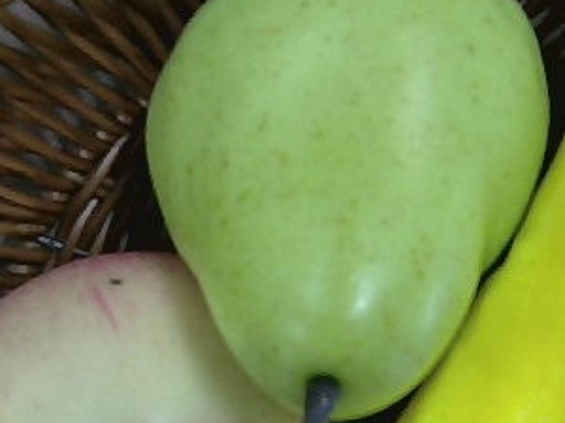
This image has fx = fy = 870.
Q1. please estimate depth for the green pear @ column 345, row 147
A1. Depth: 13.0 centimetres.

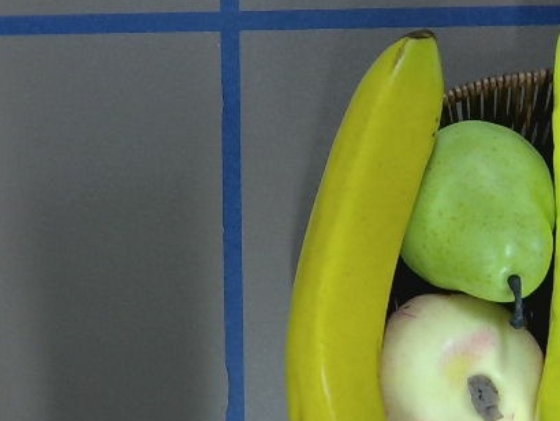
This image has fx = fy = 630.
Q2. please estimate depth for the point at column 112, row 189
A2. Depth: 34.0 centimetres.

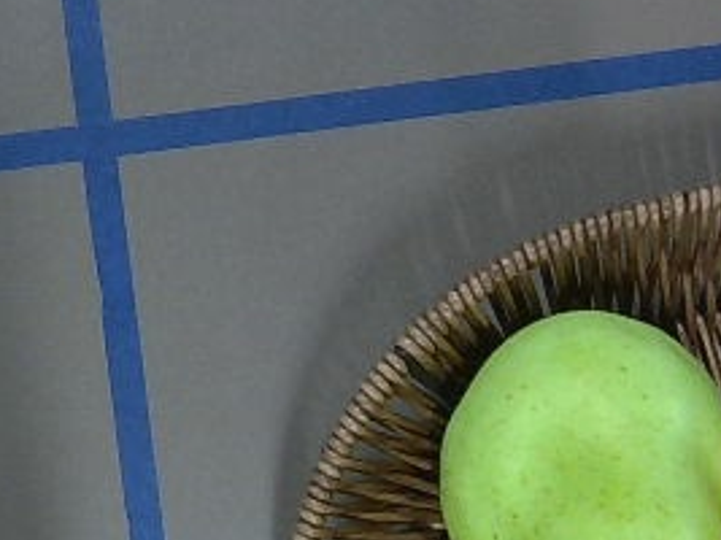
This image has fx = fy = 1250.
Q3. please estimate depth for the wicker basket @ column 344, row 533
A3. Depth: 32.3 centimetres.

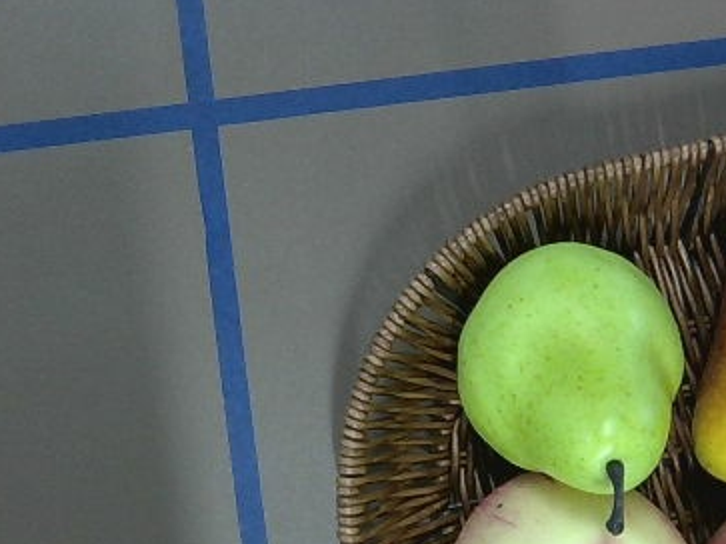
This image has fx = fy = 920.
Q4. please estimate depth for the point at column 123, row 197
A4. Depth: 34.9 centimetres.

